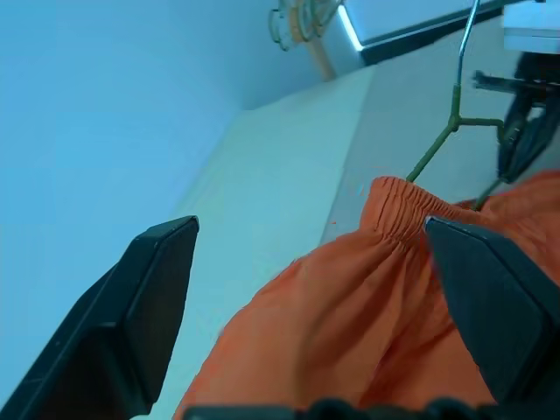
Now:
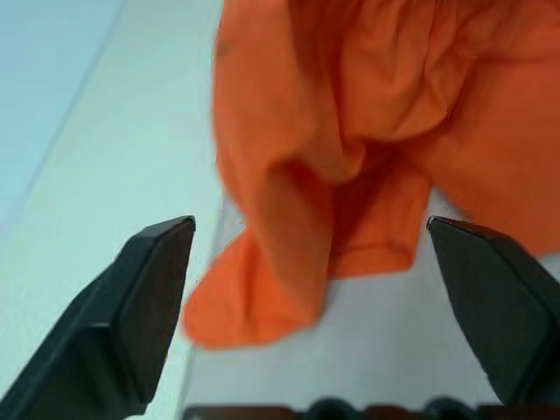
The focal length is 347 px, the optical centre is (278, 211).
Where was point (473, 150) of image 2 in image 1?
hidden
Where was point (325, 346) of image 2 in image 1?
out of view
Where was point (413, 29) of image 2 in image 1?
hidden
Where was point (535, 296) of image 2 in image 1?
on the gripper
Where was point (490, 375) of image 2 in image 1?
on the gripper
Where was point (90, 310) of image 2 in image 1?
on the gripper
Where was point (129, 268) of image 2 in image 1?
on the gripper
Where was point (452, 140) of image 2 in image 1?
hidden
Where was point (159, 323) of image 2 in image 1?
on the gripper
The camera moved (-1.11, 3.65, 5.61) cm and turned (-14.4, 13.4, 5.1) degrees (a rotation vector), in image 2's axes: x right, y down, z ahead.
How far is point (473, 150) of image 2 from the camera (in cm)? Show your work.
Same point in image 1: hidden, so can't triangulate
Estimated depth ≈ 20.2 cm
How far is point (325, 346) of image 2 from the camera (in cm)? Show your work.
Same point in image 1: out of view, so can't triangulate
Estimated depth ≈ 23.7 cm
